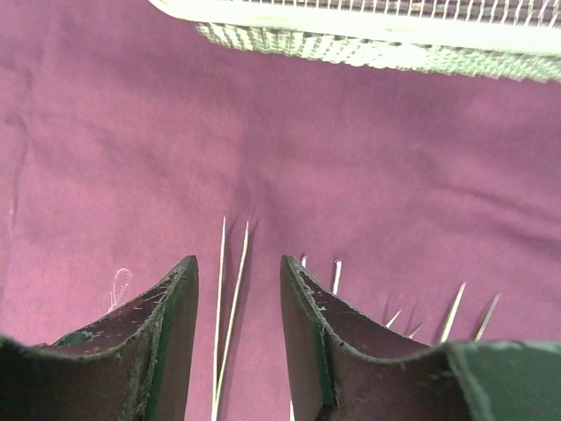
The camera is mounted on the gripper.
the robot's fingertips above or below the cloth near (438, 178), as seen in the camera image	below
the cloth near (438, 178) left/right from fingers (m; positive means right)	+0.092
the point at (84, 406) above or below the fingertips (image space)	below
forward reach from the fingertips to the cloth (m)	0.046
